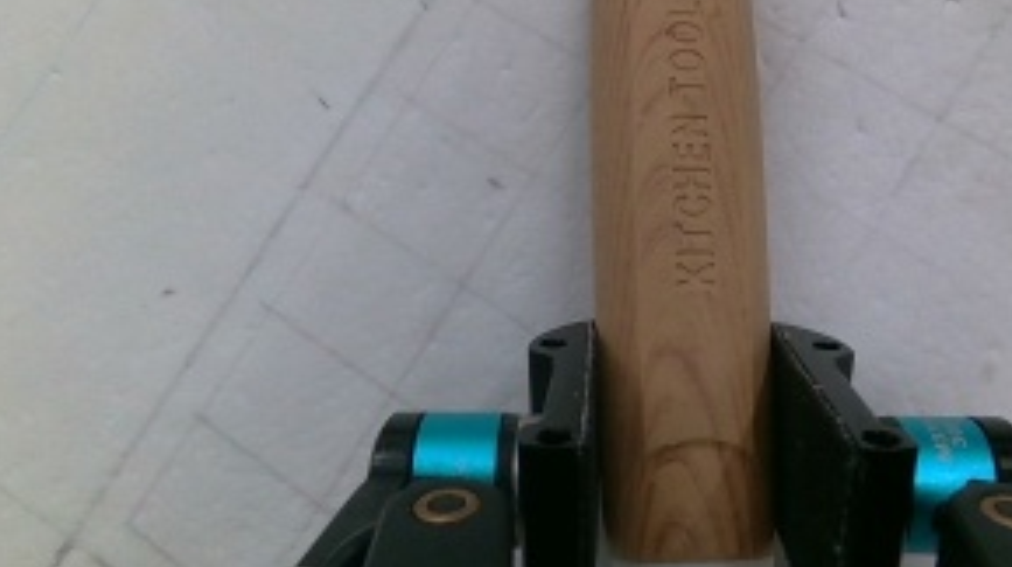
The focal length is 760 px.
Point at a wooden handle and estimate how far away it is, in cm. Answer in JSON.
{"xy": [677, 152], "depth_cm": 8.7}
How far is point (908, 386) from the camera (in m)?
0.108
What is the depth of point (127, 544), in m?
0.114
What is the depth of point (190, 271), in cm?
11.9
